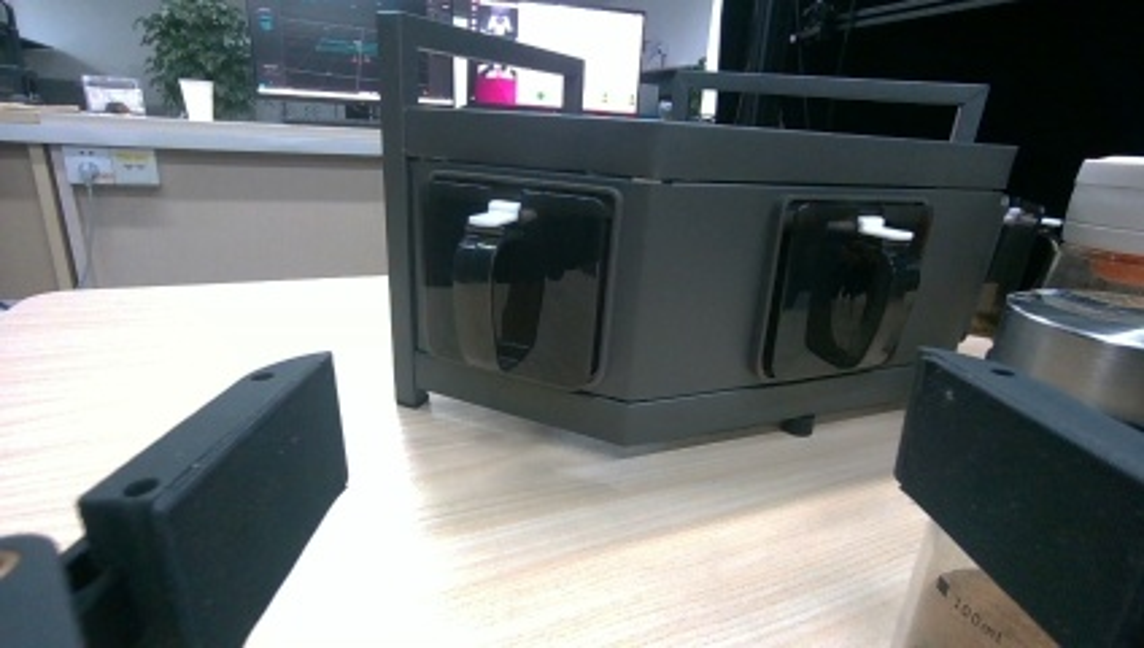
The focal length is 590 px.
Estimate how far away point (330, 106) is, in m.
2.013
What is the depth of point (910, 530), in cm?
21.3
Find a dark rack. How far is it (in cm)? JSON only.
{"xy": [702, 271], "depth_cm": 22.8}
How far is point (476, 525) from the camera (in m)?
0.201
